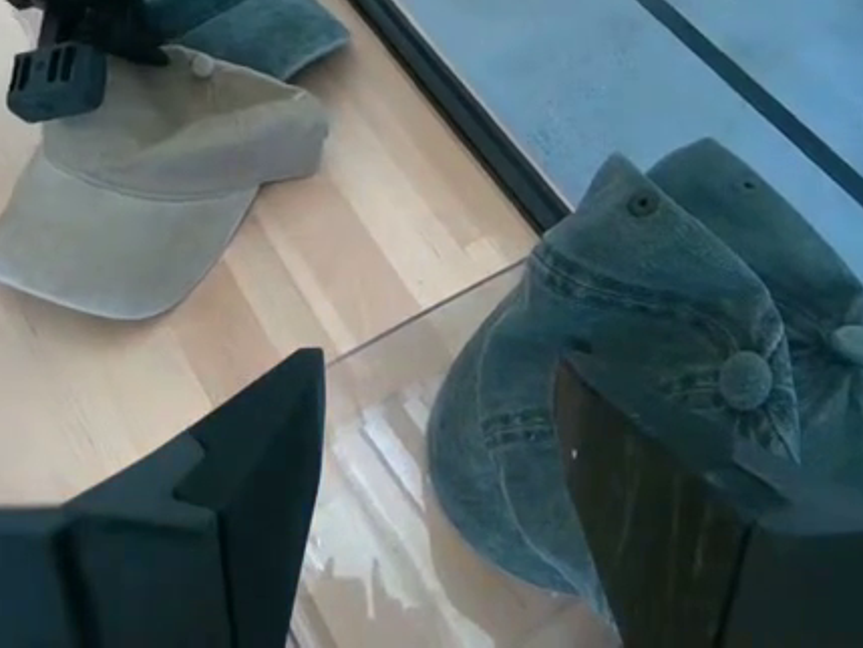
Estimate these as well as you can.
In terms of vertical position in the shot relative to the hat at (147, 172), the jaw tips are further down.
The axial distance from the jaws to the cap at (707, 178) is 16.4 cm.
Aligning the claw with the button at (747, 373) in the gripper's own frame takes 9.3 cm right and 3.2 cm down.
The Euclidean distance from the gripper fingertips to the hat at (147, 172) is 33.6 cm.
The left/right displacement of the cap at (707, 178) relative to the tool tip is 11.8 cm right.
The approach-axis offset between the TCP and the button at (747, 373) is 6.9 cm.
